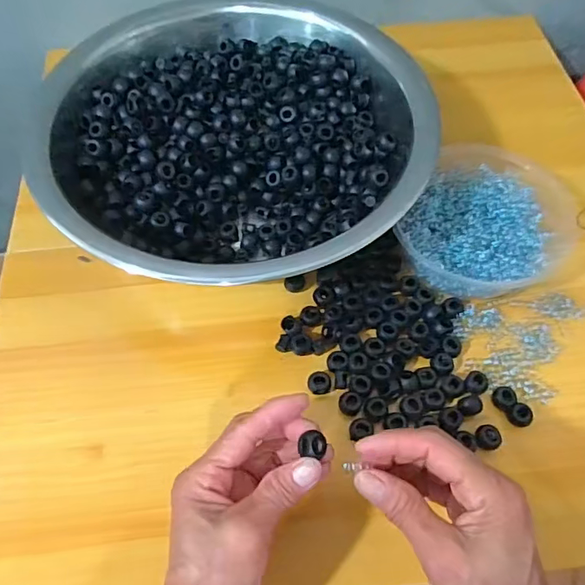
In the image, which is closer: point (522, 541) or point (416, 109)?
point (522, 541)

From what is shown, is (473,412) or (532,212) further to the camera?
(532,212)

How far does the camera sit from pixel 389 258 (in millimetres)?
442

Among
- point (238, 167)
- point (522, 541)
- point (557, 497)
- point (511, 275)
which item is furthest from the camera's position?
point (238, 167)

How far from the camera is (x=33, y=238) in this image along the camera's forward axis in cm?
45.4

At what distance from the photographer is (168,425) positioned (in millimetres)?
375

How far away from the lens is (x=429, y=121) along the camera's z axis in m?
0.406

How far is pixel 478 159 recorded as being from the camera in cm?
44.5

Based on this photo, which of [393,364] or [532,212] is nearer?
[393,364]

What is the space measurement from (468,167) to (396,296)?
0.132m

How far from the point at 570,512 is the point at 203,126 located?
41.3 centimetres

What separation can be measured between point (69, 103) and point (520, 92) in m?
0.483

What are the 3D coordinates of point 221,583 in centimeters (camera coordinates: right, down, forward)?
(-3.5, 14.5, 25.1)

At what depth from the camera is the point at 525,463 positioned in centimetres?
36.2

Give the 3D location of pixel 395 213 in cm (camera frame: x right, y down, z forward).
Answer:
(7.2, -5.5, 35.8)

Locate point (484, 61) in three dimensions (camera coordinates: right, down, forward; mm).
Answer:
(233, -281, 622)

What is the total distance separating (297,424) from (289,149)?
0.262 m

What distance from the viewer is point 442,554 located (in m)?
0.250

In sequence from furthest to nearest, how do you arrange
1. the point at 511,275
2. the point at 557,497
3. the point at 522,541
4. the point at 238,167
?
the point at 238,167, the point at 511,275, the point at 557,497, the point at 522,541

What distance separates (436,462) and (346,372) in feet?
0.415

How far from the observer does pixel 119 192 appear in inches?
16.69

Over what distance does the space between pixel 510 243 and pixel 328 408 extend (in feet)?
0.656

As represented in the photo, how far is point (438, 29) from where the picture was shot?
67.2 cm
